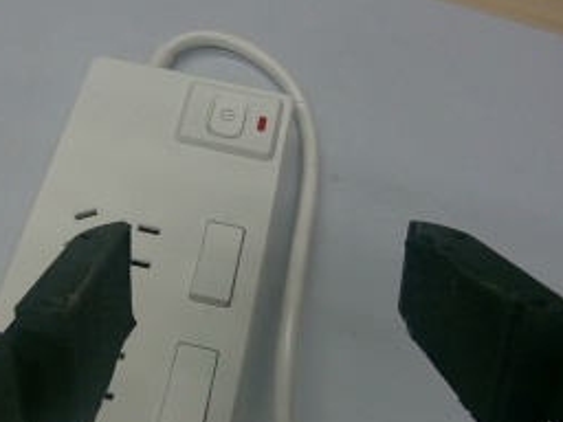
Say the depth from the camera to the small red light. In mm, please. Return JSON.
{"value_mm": 185}

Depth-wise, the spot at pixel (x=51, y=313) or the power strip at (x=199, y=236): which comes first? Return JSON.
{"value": "spot at pixel (x=51, y=313)"}

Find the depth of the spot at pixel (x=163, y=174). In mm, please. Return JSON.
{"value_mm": 173}

